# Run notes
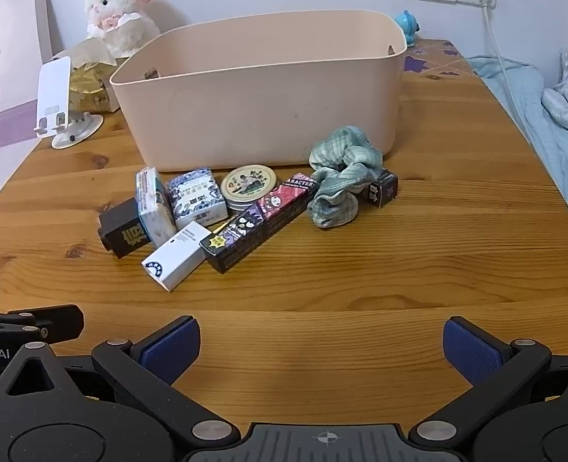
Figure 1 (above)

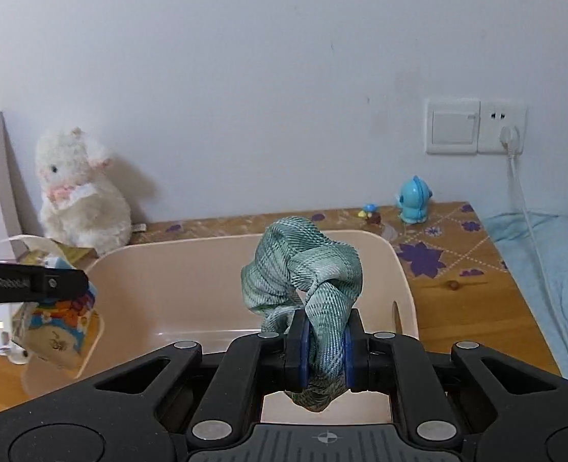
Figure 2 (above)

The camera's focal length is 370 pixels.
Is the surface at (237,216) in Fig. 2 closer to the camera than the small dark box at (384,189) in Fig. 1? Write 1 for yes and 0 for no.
0
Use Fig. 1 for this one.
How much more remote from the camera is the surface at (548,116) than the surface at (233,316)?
roughly 27.7 centimetres
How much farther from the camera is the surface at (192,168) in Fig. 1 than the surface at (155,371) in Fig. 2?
31.4 centimetres
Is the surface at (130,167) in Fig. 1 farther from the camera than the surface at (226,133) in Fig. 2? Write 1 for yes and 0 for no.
0
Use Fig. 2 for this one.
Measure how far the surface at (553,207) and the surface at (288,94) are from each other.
roughly 52.1 centimetres
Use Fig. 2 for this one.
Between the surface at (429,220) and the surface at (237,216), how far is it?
roughly 32.2 centimetres
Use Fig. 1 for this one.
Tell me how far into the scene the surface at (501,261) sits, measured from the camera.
roughly 27.4 centimetres
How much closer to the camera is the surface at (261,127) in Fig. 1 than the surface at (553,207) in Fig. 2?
23.8 centimetres
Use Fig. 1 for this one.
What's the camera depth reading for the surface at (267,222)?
roughly 31.2 centimetres
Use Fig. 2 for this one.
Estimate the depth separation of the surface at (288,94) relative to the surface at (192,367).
roughly 46.2 centimetres
